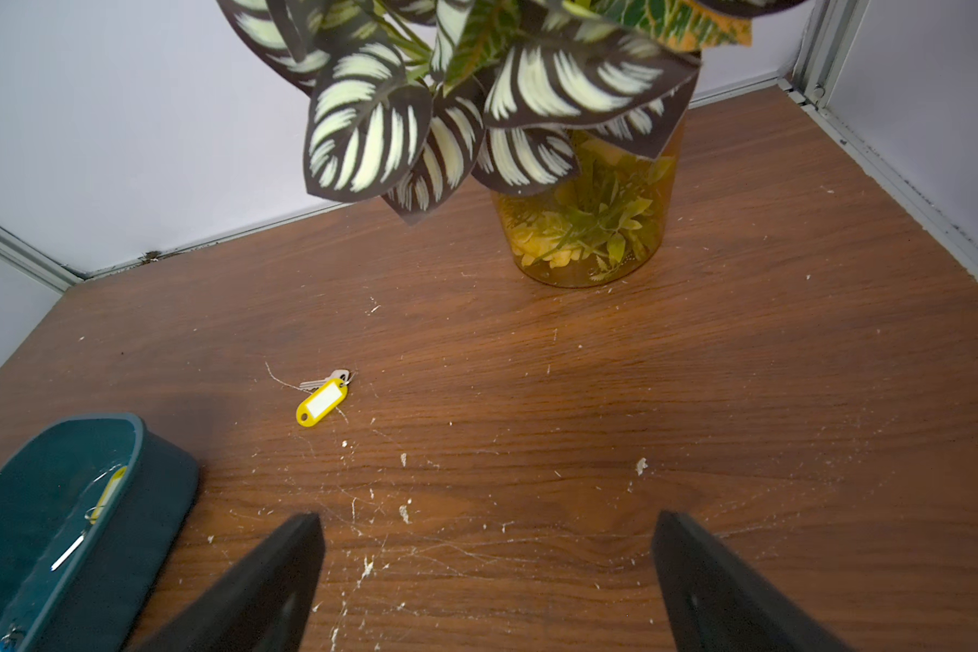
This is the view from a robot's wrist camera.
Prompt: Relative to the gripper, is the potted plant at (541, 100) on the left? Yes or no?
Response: No.

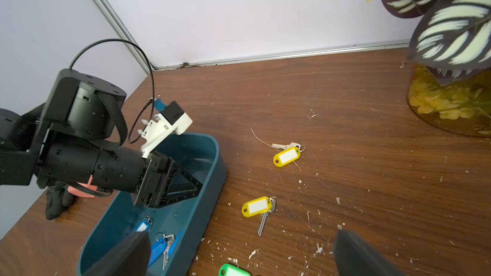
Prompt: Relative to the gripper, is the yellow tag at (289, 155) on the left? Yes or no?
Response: No.

